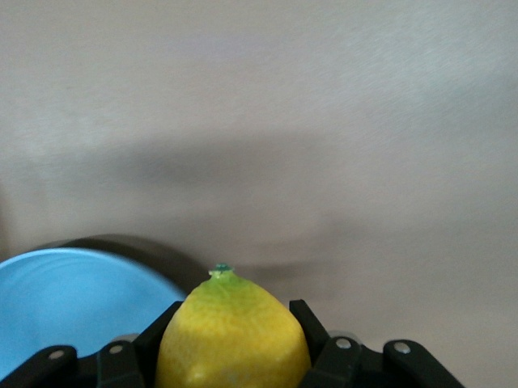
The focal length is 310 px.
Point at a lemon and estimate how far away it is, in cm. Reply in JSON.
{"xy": [231, 337], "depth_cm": 10.4}
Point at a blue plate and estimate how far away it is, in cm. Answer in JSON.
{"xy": [79, 298], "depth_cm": 22.5}
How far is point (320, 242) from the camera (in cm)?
20.7
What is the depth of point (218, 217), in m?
0.21
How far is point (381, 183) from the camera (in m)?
0.19
